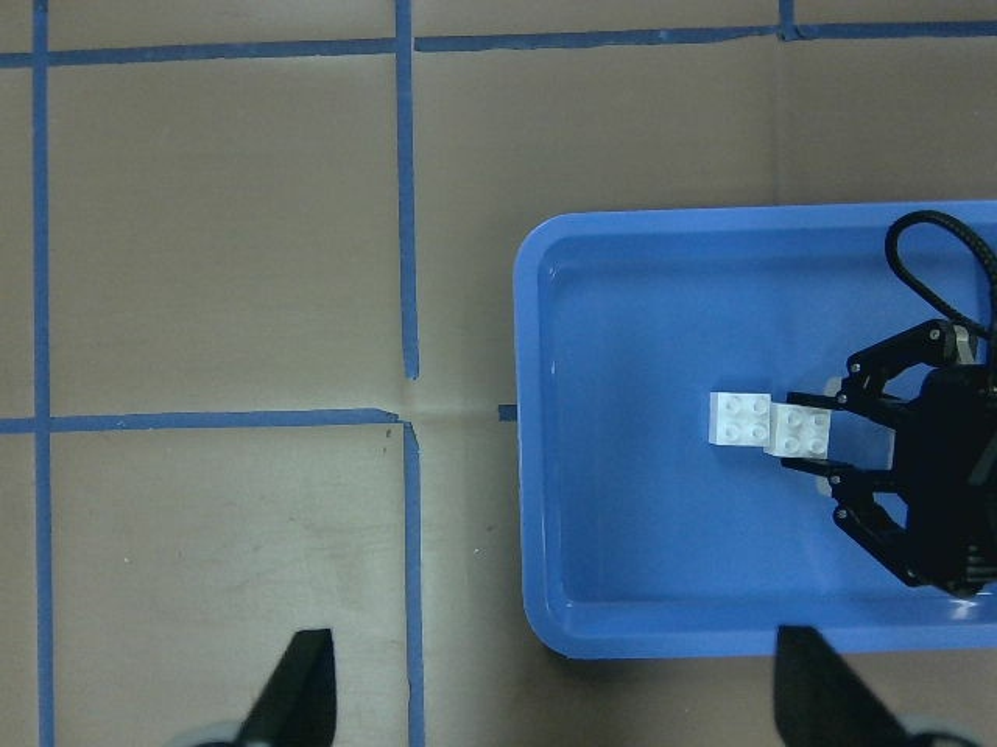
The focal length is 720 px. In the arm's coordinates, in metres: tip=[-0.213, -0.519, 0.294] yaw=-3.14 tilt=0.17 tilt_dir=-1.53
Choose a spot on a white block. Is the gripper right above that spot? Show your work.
White block: at (739, 413)
Where the gripper would land: (532, 499)
Error right in the image: about 0.127 m
Error up in the image: about 0.049 m
Image right, in the arm's axes = (cos(yaw), sin(yaw)) = (cos(-3.14), sin(-3.14)) = (-1.000, -0.002)
Image up, in the arm's axes = (-sin(yaw), cos(yaw)) = (0.002, -1.000)
Move = error right * image right + error up * image up = 0.127 * (-1.000, -0.002) + 0.049 * (0.002, -1.000) = (-0.127, -0.049) m
Goal = tip + move = (-0.213, -0.519) + (-0.127, -0.049) = (-0.340, -0.568) m
Length of the move = sqrt((-0.127)^2 + (-0.049)^2) = 0.136 m
Lined up (within 0.02 m)? 0.136 >= 0.02, so no
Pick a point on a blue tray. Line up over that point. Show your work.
Blue tray: at (673, 545)
Where the gripper would land: (532, 499)
Error right in the image: about 0.089 m
Error up in the image: about -0.034 m
Image right, in the arm's axes = (cos(yaw), sin(yaw)) = (cos(-3.14), sin(-3.14)) = (-1.000, -0.002)
Image up, in the arm's axes = (-sin(yaw), cos(yaw)) = (0.002, -1.000)
Move = error right * image right + error up * image up = 0.089 * (-1.000, -0.002) + (-0.034) * (0.002, -1.000) = (-0.089, 0.034) m
Goal = tip + move = (-0.213, -0.519) + (-0.089, 0.034) = (-0.302, -0.485) m
Length of the move = sqrt((-0.089)^2 + 0.034^2) = 0.095 m
Lined up to begin with (within 0.02 m)? 0.095 >= 0.02, so no
